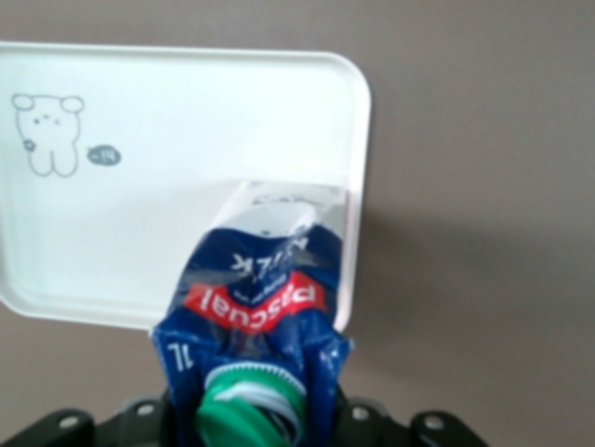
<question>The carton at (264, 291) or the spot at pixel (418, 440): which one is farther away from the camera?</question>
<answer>The carton at (264, 291).</answer>
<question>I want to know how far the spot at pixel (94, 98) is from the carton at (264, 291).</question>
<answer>25.0 centimetres.</answer>
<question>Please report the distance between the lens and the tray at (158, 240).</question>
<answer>32.9 centimetres.</answer>
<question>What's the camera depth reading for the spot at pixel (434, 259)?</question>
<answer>31.2 centimetres.</answer>
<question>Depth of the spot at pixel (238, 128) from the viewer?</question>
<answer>30.4 centimetres.</answer>
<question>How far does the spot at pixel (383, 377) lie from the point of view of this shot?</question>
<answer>33.8 centimetres.</answer>
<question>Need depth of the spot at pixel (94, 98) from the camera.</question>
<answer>30.9 centimetres.</answer>
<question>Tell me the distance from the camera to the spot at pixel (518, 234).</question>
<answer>30.2 centimetres.</answer>
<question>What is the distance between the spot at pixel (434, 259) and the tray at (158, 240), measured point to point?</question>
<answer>21.8 centimetres.</answer>
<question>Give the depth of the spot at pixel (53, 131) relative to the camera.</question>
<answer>31.8 centimetres.</answer>
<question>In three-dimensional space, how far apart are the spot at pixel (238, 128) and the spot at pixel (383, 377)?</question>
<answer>23.2 centimetres.</answer>
